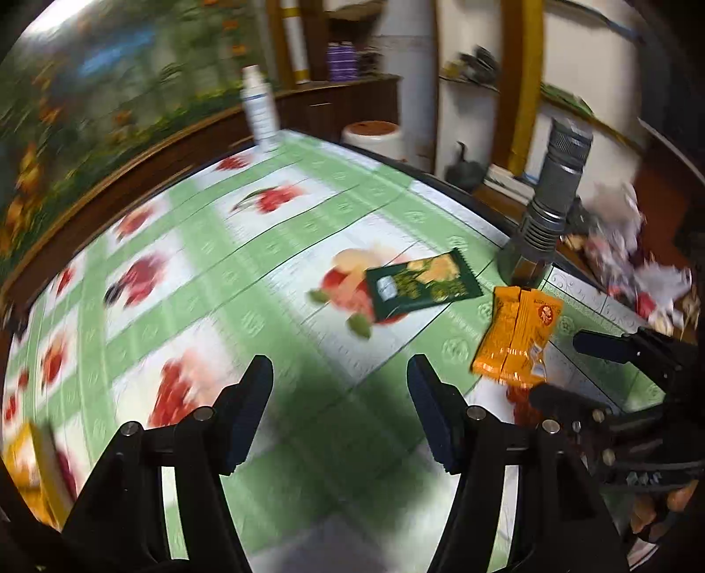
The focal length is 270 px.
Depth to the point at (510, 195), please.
Close to 952 mm.
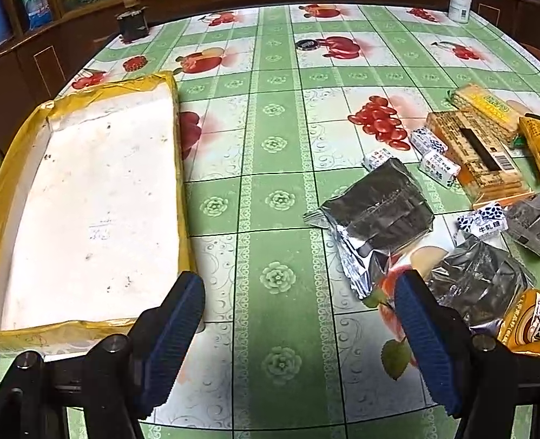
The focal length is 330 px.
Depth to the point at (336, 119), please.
Close to 317 mm.
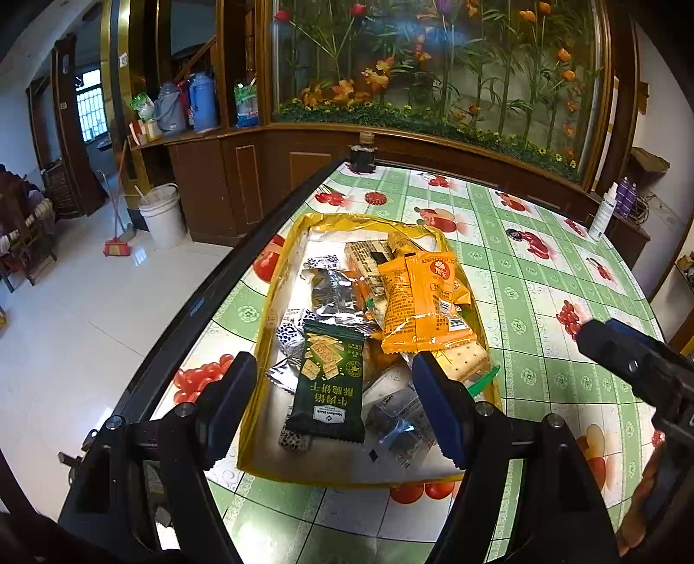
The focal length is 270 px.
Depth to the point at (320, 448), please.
Close to 166 mm.
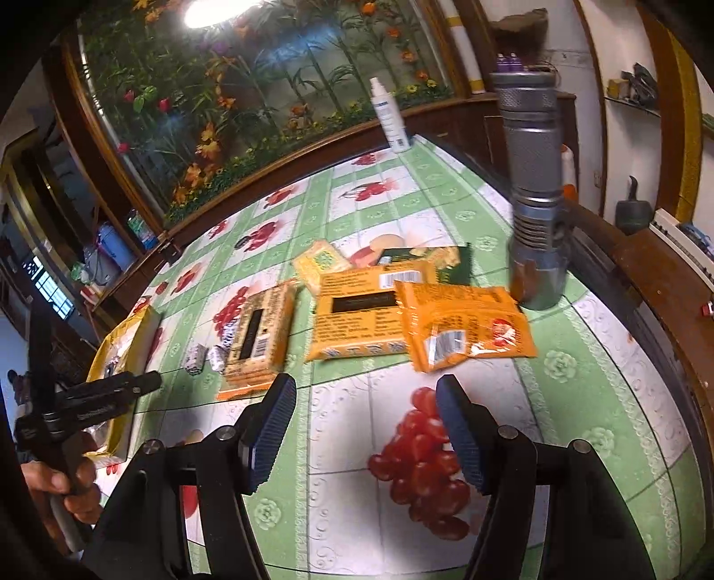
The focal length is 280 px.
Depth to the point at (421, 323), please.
Close to 167 mm.
